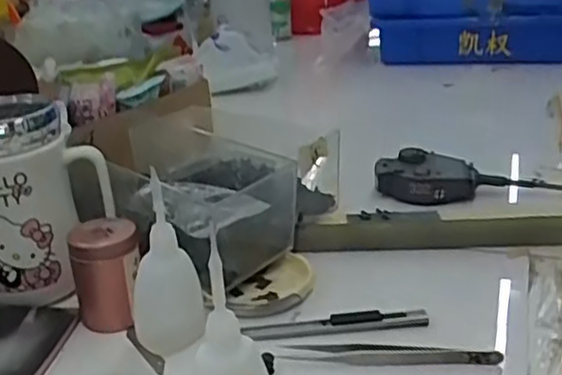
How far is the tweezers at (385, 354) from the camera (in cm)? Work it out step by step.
Edge pixels: (271, 354), (503, 354)
Actual span across the view: about 13.6 cm
Span in pixels = 503 - 271 = 232 px
Focal length: about 690 px
Depth = focal length * actual span / span in pixels = 690 * 13.6 / 232 = 40.4 cm
